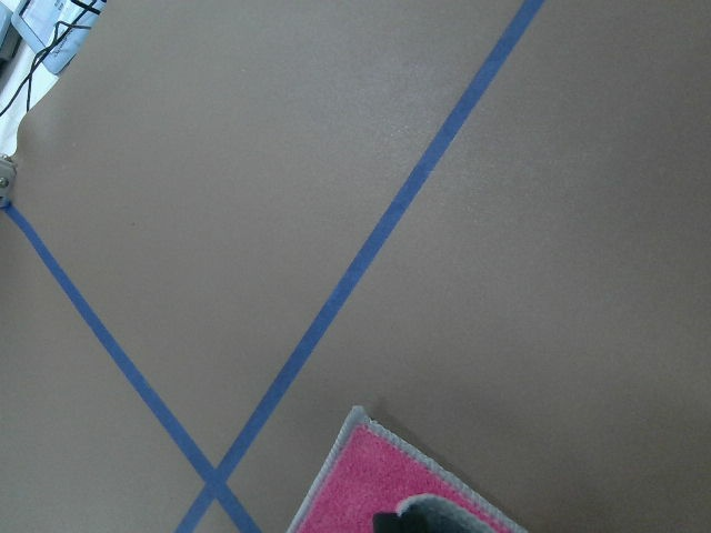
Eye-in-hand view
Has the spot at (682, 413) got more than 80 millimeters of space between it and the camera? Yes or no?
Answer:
Yes
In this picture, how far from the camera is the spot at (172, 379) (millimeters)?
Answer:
Roughly 323 millimeters from the viewpoint.
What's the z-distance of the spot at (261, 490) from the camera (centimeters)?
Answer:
27.1 centimeters, roughly.
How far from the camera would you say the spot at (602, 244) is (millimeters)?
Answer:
Roughly 220 millimeters.
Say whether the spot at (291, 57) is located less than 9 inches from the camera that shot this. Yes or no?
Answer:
No
